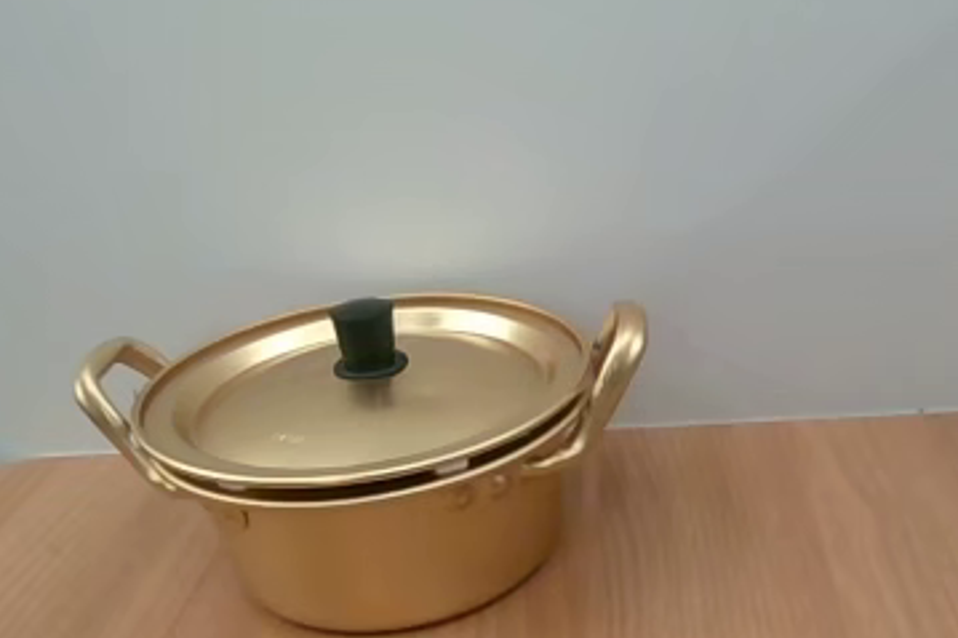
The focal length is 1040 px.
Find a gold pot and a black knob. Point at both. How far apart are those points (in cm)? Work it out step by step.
Gold pot: at (390, 553), depth ≈ 34.3 cm
Black knob: at (366, 337), depth ≈ 37.6 cm
Difference in the image plane ≈ 7.7 cm
Depth difference = 37.6 − 34.3 = 3.3 cm
Total distance = √(difference in the image plane² + depth difference²) = √(7.7² + 3.3²) = 8.4 cm
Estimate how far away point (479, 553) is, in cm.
36.1
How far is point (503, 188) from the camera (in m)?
0.447
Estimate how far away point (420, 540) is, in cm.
34.3
